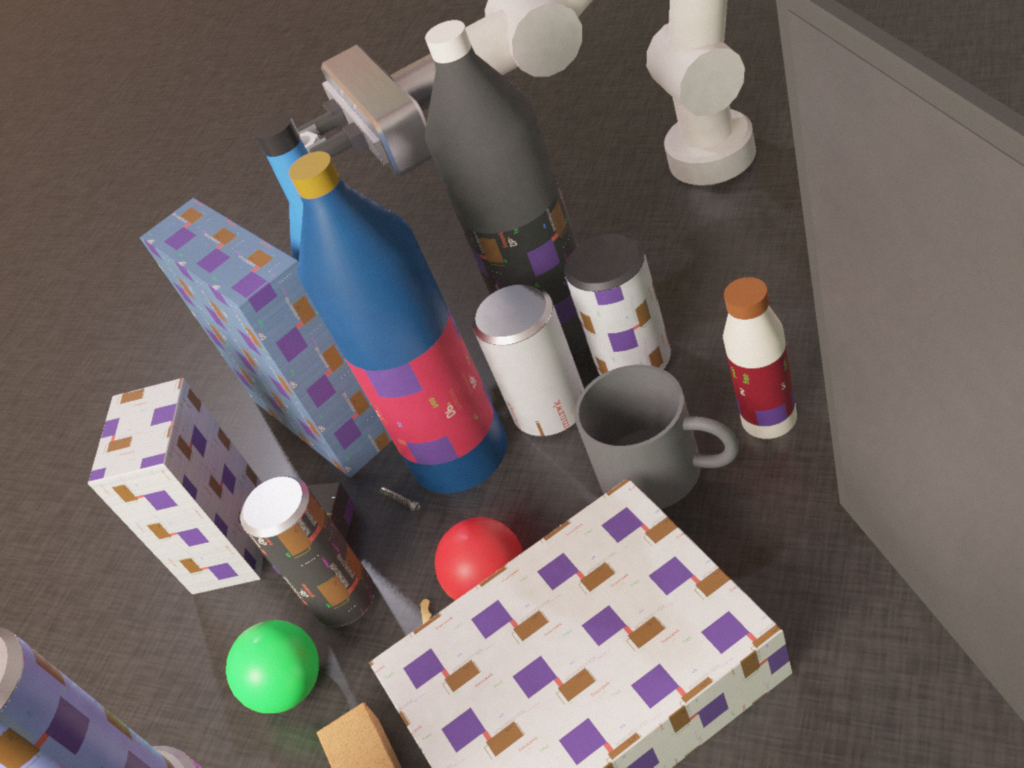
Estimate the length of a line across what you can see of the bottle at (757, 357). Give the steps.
Physical size: about 4.1 cm
Edge pixels: (729, 362), (786, 353)
Apparent size = sqrt((786 - 729)^2 + (362 - 353)^2) = 58 px
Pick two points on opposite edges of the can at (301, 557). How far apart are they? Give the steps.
Physical size: about 5.1 cm
Edge pixels: (281, 574), (337, 529)
Apparent size = sqrt((337 - 281)^2 + (574 - 529)^2) = 72 px
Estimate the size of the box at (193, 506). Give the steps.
Physical size: about 18.5 cm
Edge pixels: (112, 399), (249, 580)
Apparent size = sqrt((249 - 112)^2 + (580 - 399)^2) = 227 px
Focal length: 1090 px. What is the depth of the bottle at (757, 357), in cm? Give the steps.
Depth = focal length * physical size / apparent size = 1090 * 4.1 / 58 = 77.1 cm
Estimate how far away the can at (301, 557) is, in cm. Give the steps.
Depth = focal length * physical size / apparent size = 1090 * 5.1 / 72 = 77.2 cm
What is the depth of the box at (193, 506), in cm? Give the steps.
Depth = focal length * physical size / apparent size = 1090 * 18.5 / 227 = 88.8 cm
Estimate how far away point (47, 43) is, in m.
1.840
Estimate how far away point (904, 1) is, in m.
1.196
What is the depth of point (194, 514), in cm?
84.1
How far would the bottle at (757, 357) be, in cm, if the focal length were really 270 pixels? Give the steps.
Depth = focal length * physical size / apparent size = 270 * 4.1 / 58 = 19.1 cm
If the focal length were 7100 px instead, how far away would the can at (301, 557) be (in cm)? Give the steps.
Depth = focal length * physical size / apparent size = 7100 * 5.1 / 72 = 502.9 cm
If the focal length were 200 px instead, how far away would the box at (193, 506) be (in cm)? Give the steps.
Depth = focal length * physical size / apparent size = 200 * 18.5 / 227 = 16.3 cm
